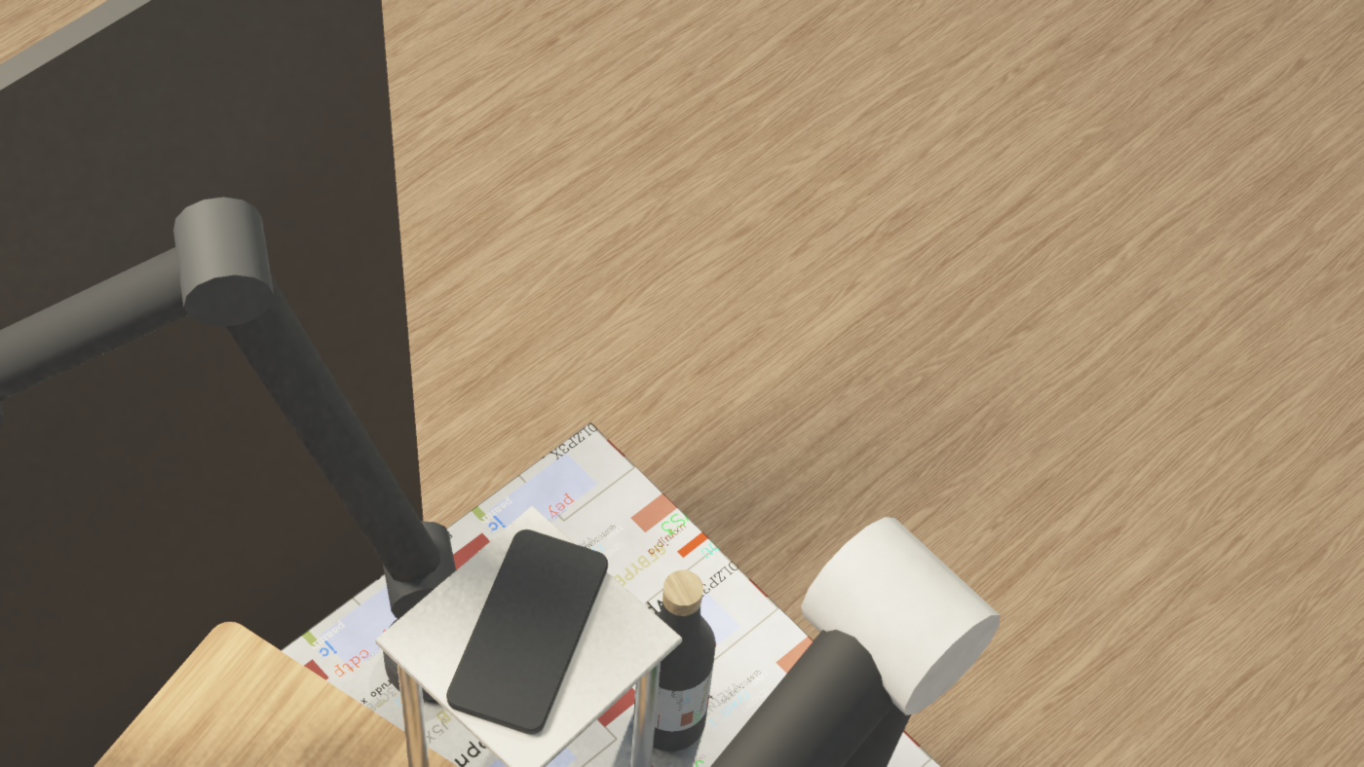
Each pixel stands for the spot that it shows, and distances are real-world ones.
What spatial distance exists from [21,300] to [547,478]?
1.549 ft

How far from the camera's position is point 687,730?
6.610ft

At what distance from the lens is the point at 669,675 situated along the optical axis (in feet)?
6.317

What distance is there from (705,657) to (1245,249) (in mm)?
1553

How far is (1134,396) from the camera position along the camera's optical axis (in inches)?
122.89

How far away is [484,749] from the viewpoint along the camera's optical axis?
2036 mm

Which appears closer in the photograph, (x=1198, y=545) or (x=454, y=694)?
(x=454, y=694)

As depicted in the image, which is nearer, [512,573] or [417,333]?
[512,573]

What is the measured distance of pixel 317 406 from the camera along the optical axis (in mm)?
1673

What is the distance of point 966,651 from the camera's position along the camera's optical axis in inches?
52.79

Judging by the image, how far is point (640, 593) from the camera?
2.119 meters

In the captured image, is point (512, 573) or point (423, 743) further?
point (423, 743)

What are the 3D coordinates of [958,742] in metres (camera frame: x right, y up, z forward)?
(0.316, -0.410, 2.858)

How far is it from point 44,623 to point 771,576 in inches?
36.58

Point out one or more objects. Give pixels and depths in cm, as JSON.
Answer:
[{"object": "phone", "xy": [527, 632], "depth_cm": 177.5}]

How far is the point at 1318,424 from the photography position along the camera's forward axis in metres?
3.112

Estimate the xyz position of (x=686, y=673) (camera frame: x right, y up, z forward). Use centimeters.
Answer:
(0.3, -22.3, 192.4)

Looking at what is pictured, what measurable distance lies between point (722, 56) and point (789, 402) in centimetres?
55.4
